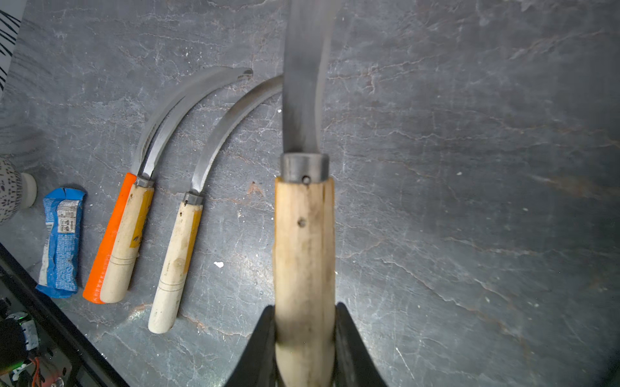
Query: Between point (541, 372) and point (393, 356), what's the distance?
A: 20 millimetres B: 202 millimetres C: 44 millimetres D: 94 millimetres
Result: D
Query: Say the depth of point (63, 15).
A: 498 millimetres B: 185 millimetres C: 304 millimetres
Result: C
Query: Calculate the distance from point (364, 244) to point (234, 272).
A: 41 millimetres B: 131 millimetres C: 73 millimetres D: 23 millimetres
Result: B
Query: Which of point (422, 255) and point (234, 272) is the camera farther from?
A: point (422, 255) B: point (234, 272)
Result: B
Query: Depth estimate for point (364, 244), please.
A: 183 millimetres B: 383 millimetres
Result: A
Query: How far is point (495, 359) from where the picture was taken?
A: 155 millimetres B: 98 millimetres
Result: A
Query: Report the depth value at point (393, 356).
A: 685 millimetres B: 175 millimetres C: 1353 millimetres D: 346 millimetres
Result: B
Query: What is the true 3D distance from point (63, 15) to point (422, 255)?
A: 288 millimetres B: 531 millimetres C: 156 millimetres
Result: B
